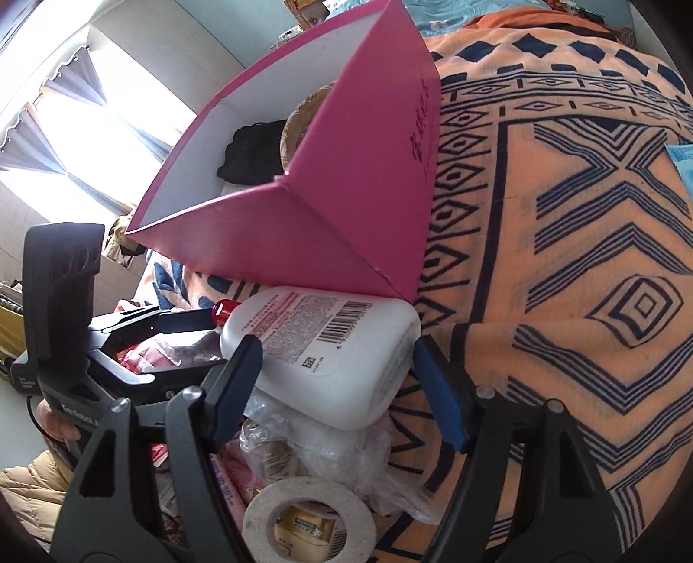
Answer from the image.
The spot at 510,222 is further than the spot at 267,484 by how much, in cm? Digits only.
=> 2.8
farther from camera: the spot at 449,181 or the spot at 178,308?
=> spot at 178,308
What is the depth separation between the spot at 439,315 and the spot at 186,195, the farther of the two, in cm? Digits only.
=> 16.4
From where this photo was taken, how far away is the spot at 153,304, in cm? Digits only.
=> 36.0
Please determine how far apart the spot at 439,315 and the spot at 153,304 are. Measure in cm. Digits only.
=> 42.2
